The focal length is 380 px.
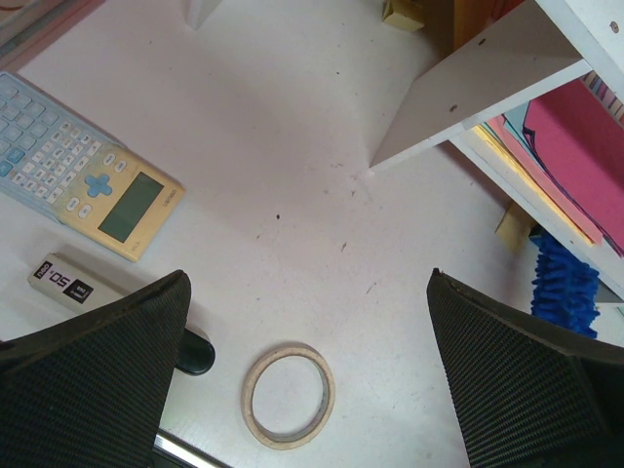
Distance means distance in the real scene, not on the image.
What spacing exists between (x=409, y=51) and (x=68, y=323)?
1.748ft

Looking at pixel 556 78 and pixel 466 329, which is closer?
pixel 466 329

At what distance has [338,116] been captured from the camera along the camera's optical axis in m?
0.45

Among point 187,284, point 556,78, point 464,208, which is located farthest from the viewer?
point 464,208

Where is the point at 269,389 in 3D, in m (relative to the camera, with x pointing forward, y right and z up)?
(0.361, -0.040, -0.147)

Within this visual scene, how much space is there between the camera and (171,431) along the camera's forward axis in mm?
321

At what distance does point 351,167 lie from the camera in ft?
1.45

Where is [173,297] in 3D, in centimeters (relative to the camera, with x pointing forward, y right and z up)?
(13.1, -4.8, -2.2)

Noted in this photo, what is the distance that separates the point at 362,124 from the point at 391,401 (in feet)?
1.05

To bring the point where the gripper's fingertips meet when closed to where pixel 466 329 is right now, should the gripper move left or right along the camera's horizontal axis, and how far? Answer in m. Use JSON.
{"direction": "right", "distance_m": 0.047}

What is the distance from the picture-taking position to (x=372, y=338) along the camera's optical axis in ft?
1.38

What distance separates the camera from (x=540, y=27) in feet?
1.00

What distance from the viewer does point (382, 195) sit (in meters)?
0.46

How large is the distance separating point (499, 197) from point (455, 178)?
0.09m

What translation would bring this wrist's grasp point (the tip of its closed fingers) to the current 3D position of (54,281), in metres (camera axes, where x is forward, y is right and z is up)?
(0.122, -0.183, -0.016)

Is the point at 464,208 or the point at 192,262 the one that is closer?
the point at 192,262

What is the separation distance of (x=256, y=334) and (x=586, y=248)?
1.186 feet

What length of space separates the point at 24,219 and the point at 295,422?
0.29 metres

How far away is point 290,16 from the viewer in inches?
17.24

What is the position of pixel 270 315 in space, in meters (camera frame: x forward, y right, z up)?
(0.374, -0.041, -0.080)

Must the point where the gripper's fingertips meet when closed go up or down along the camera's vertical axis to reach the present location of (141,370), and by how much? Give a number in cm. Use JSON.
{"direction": "down", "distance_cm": 2.1}

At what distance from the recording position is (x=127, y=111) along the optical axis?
1.128 ft

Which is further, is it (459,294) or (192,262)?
(192,262)

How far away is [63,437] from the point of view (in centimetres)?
7.5

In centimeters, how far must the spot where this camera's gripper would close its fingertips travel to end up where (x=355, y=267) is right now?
28.0

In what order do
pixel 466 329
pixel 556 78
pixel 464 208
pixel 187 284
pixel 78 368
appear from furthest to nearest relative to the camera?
pixel 464 208 → pixel 556 78 → pixel 187 284 → pixel 466 329 → pixel 78 368

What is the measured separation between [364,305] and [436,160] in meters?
0.22
